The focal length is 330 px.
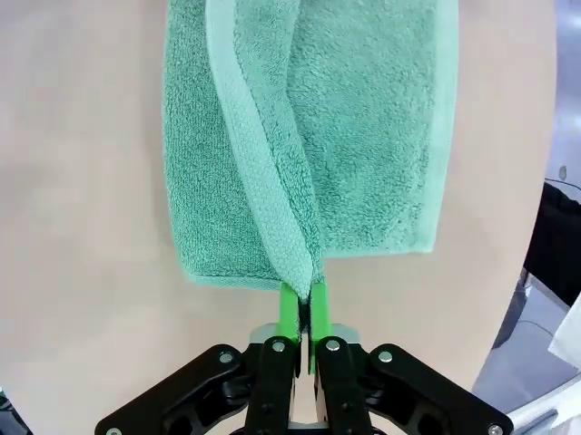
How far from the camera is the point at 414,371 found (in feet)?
0.30

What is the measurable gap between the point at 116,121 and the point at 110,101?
1.5 centimetres

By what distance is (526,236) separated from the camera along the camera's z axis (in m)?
0.27

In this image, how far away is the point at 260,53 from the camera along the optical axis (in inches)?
6.04

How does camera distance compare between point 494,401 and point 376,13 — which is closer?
point 376,13

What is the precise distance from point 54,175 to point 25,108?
56 millimetres

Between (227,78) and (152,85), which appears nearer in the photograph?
(227,78)

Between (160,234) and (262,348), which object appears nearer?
(262,348)

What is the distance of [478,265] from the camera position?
0.27 meters

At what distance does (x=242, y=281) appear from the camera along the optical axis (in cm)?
19.8

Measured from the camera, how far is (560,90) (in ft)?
3.71

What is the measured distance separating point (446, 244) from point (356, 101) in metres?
0.14

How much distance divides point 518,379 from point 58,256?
277.2 cm

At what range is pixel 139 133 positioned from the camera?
189 millimetres

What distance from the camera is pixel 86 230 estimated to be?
20.6 centimetres

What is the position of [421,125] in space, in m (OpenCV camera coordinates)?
(0.091, -0.070, 0.212)

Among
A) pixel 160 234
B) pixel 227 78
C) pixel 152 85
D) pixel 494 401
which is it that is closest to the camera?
pixel 227 78

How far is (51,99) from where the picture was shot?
16.9cm

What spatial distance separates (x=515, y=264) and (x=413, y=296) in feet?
0.40

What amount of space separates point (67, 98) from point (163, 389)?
0.19 m

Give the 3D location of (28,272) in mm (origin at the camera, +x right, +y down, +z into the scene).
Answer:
(-217, 39, 209)

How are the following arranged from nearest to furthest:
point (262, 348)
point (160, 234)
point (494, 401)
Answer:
point (262, 348), point (160, 234), point (494, 401)

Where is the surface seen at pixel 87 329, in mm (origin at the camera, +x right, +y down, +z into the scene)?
(-174, 89, 234)
